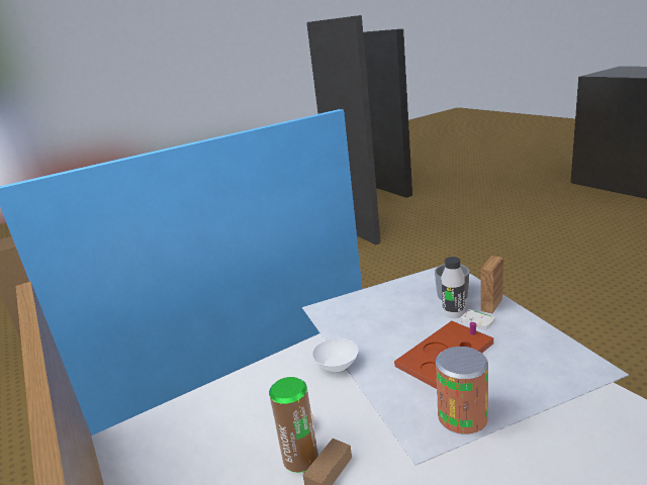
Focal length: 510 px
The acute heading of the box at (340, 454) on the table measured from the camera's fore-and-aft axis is 37 degrees.
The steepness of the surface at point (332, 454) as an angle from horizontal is 0 degrees.
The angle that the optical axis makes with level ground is 23 degrees.
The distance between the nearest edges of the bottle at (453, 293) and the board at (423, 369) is 2.7cm.
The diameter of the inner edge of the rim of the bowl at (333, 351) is 8.3cm.
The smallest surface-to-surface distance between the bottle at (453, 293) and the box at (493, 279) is 3.1cm.
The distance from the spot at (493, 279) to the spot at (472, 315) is 8.4cm.
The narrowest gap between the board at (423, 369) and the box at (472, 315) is 2.2cm.
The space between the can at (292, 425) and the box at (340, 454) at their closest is 0.8cm.
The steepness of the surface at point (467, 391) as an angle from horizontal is 90 degrees.
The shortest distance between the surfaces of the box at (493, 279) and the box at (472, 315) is 1.9cm.
